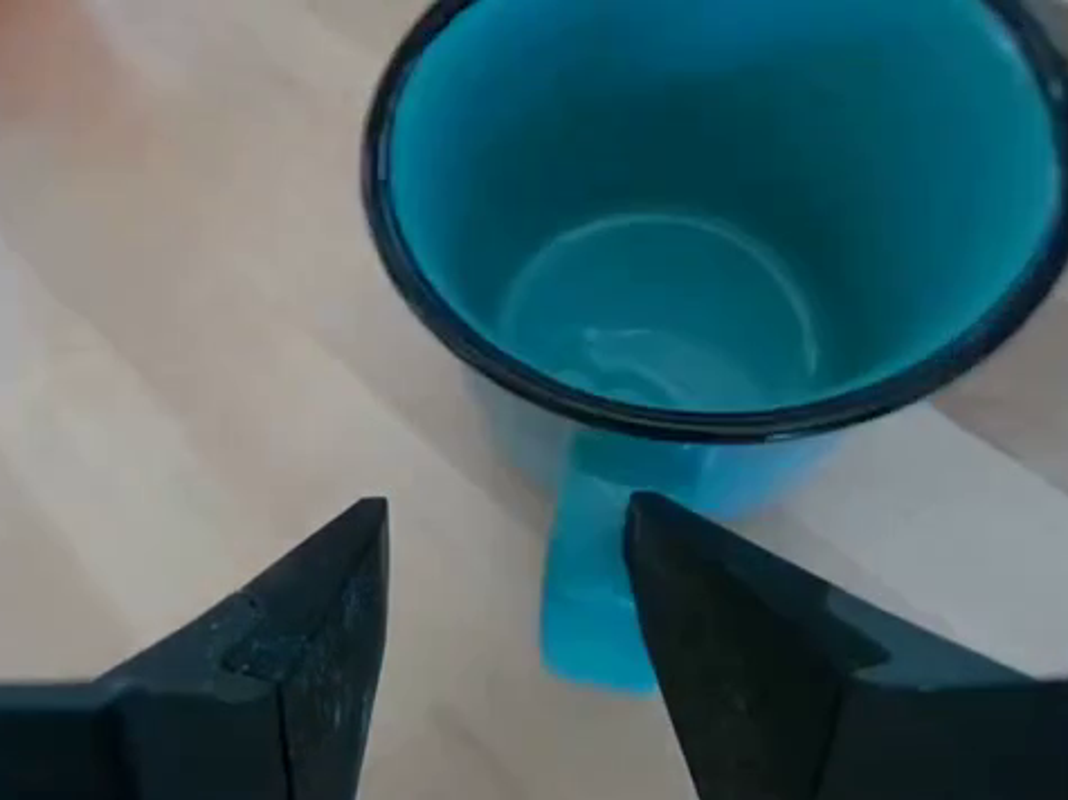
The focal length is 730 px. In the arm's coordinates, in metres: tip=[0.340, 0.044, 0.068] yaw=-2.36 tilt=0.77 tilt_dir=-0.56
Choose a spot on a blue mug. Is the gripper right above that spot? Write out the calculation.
Blue mug: at (727, 205)
Where the gripper would land: (562, 601)
Offset right in the image ≈ 0.049 m
Offset up in the image ≈ 0.096 m
Image right, in the arm's axes = (cos(yaw), sin(yaw)) = (cos(-2.36), sin(-2.36)) = (-0.710, -0.704)
Image up, in the arm's axes = (-sin(yaw), cos(yaw)) = (0.704, -0.710)
Move = offset right × image right + offset up × image up = 0.049 × (-0.710, -0.704) + 0.096 × (0.704, -0.710) = (0.033, -0.103) m
New position = tip + move = (0.340, 0.044) + (0.033, -0.103) = (0.373, -0.059) m
Distance to move = √(0.033² + (-0.103)²) = 0.108 m
Lined up (within 0.02 m)? 0.108 ≥ 0.02, so no
